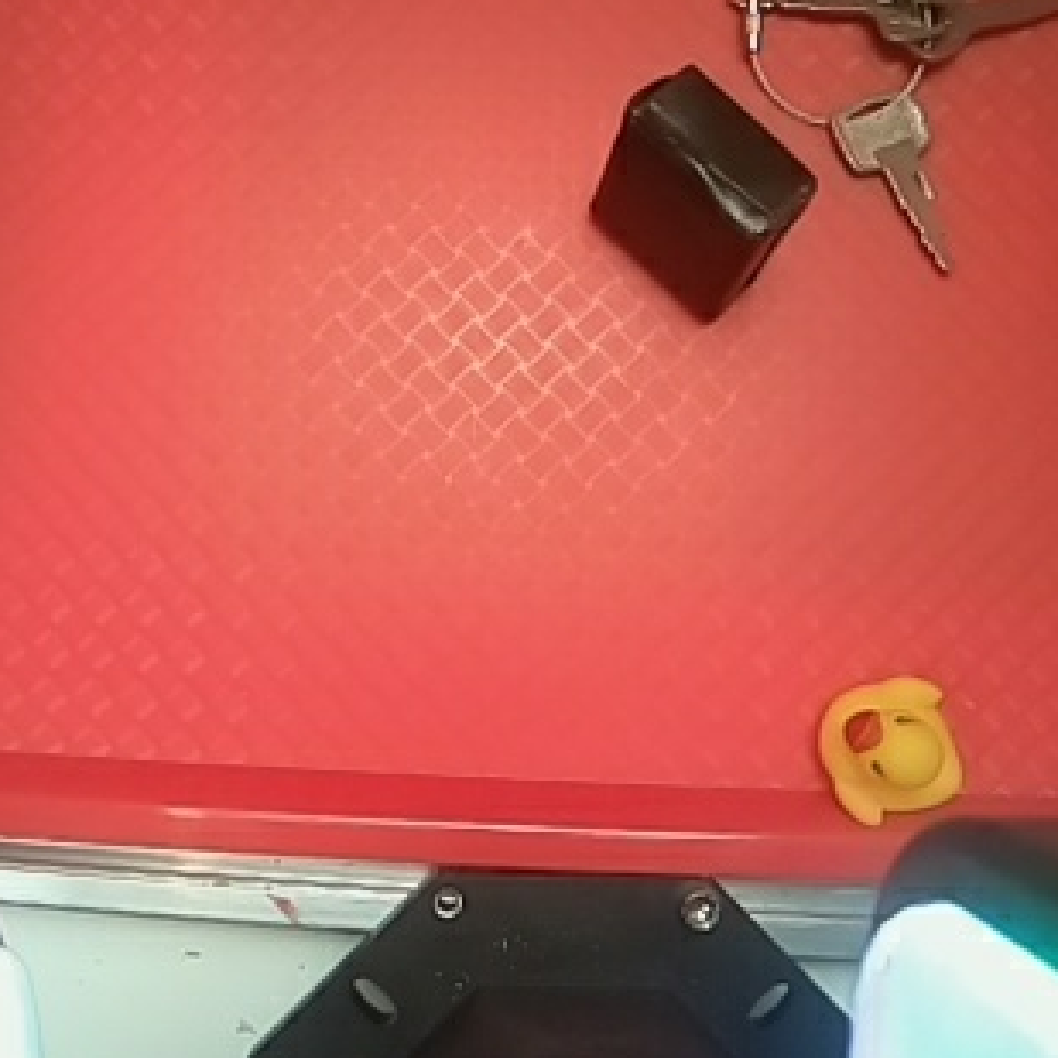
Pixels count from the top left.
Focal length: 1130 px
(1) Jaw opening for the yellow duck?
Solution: Best guess: 3.5 centimeters.
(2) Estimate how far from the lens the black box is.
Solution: That's 25.8 centimeters.
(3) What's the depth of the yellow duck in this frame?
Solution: Roughly 28.7 centimeters from the viewpoint.
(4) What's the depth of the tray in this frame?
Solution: The depth is 30.8 centimeters.
